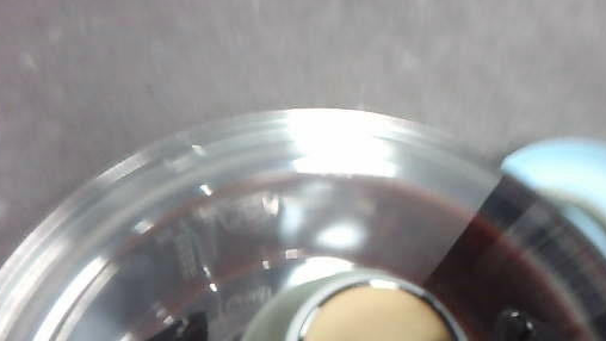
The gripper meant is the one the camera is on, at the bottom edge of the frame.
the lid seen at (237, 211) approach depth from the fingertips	10.9cm
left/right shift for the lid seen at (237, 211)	5.1cm left
